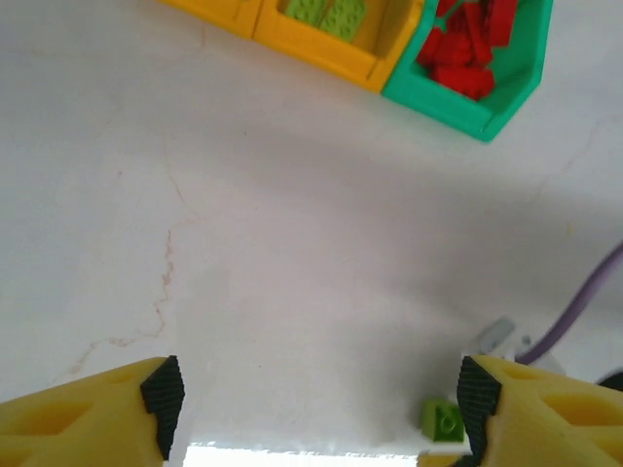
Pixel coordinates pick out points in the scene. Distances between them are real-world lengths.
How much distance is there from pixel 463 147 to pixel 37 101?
1.266ft

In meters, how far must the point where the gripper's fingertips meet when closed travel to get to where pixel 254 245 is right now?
0.241

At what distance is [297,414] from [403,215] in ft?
0.663

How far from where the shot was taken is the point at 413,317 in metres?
0.356

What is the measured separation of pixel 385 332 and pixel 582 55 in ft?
1.348

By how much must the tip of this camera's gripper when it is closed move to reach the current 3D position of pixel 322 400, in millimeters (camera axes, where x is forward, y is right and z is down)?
(232, 8, 108)

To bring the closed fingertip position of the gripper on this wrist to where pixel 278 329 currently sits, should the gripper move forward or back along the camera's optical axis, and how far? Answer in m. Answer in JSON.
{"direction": "forward", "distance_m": 0.230}

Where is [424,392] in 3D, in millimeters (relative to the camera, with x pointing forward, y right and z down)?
(349, 104, 146)

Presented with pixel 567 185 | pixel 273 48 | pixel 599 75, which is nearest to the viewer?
pixel 273 48

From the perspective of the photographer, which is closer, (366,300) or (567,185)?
(366,300)

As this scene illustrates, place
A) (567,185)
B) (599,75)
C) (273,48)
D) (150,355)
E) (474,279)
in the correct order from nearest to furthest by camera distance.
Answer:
1. (150,355)
2. (273,48)
3. (474,279)
4. (567,185)
5. (599,75)

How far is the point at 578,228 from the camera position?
41.9 centimetres

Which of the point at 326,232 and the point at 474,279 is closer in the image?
the point at 326,232

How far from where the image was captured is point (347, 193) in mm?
355

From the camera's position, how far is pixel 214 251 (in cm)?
31.9

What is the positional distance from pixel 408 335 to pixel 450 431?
0.087m

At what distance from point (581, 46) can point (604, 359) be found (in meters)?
0.363

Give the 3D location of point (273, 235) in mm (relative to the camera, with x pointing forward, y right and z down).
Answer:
(333, -34, 3)

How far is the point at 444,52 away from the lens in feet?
1.202

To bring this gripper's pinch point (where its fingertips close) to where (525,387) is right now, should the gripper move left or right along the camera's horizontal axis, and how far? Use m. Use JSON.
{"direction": "right", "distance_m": 0.038}

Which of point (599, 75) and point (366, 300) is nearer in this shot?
point (366, 300)

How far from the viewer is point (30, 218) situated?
28.8cm

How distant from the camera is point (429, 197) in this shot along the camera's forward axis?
376 mm

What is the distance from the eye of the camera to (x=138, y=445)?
0.241 ft

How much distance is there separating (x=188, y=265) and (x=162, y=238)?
0.030 m

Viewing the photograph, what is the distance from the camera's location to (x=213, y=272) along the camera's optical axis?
12.45 inches

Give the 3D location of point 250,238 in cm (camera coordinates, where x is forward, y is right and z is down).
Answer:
(32.7, -5.2, 0.5)
